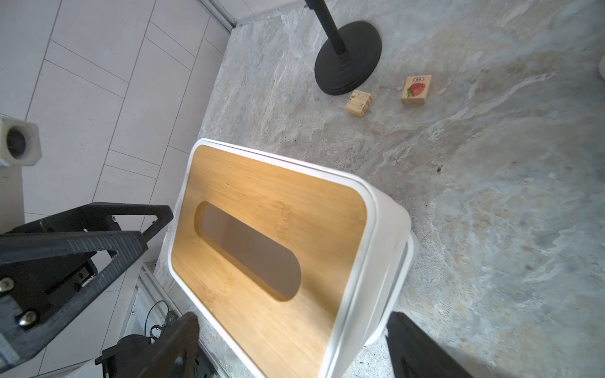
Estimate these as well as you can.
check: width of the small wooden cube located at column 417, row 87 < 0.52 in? no
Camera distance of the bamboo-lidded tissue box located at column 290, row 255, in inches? 5.2 in, roughly.
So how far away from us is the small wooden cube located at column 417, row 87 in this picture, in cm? About 28.7 cm.
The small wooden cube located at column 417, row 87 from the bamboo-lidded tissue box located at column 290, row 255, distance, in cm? Approximately 28.8 cm.
